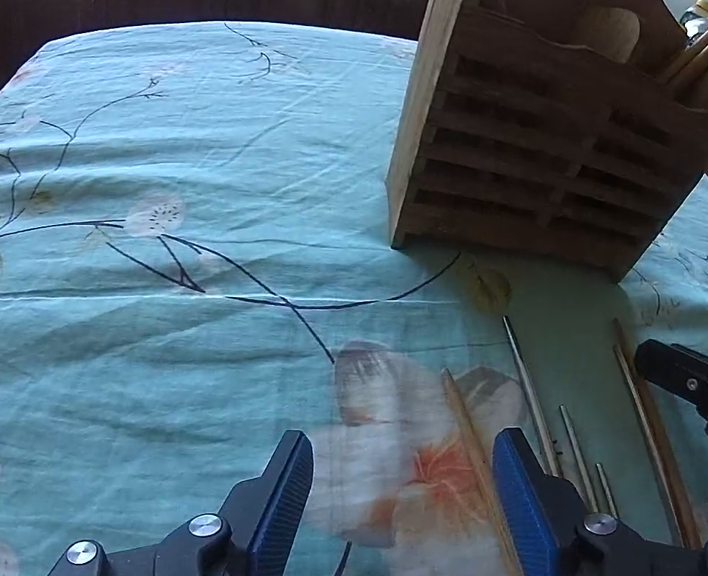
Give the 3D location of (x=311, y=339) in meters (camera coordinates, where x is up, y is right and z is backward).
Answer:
(-0.020, -0.017, -0.173)

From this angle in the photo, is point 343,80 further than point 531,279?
Yes

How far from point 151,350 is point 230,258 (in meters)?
0.056

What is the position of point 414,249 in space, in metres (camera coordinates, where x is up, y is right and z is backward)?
(0.019, 0.029, -0.213)

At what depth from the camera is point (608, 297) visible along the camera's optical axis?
8.59 inches

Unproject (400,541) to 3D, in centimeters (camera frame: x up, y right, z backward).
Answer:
(-8.3, 1.4, -13.0)

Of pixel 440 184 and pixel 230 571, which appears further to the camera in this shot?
pixel 440 184

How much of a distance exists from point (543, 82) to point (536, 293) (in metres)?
0.105

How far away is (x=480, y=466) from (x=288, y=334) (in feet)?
0.290

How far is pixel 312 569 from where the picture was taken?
121 millimetres

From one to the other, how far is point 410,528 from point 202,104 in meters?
0.278

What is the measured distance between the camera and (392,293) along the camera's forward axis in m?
0.195

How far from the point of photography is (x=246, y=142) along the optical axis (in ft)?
0.820

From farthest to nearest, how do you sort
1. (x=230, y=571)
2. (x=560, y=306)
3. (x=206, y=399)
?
1. (x=560, y=306)
2. (x=206, y=399)
3. (x=230, y=571)

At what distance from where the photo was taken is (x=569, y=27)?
0.167 metres

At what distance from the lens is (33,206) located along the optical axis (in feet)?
0.632

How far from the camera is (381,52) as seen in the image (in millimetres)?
384

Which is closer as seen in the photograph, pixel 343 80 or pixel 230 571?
pixel 230 571

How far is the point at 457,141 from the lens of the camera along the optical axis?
0.573ft

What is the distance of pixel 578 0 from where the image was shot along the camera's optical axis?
15.7 cm

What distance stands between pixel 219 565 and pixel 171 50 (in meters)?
0.404

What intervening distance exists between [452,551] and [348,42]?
0.423 m

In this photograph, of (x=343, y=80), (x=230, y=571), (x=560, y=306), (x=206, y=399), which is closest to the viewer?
(x=230, y=571)
